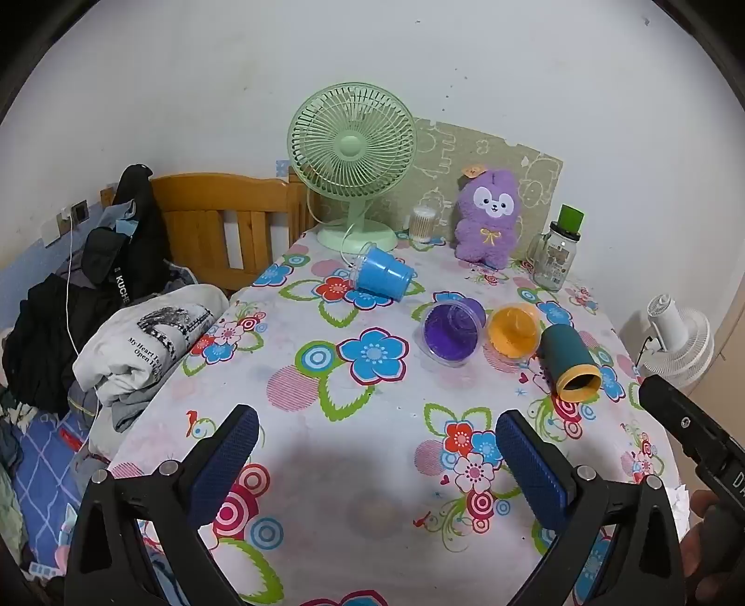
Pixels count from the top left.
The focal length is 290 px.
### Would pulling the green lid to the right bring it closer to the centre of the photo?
no

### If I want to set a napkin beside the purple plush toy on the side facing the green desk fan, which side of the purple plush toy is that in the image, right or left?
left

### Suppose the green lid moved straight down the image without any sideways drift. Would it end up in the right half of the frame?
yes

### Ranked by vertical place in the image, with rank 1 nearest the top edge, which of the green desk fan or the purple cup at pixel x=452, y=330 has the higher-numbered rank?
the purple cup

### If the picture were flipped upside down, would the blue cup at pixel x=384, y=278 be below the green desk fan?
no

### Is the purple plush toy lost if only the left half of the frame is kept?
yes

